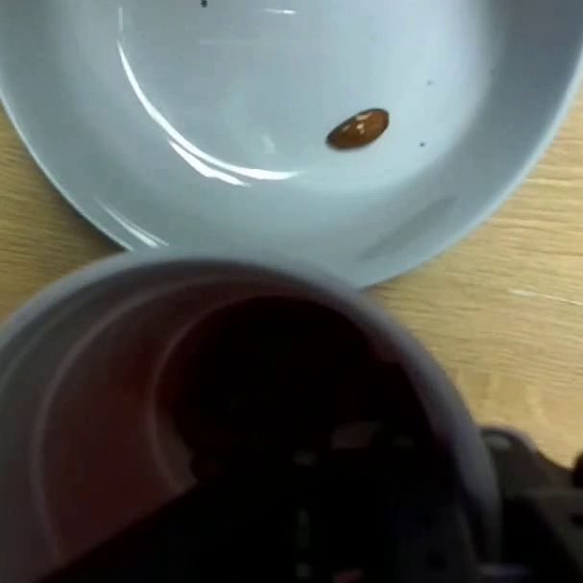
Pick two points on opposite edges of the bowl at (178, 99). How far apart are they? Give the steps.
True size ≈ 15.9 cm
Edges: (25, 143), (548, 143)
Size in pixels = 548 − 25 = 523 px
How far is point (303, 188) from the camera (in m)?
0.27
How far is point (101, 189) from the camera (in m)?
0.24
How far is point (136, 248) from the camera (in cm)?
22.9
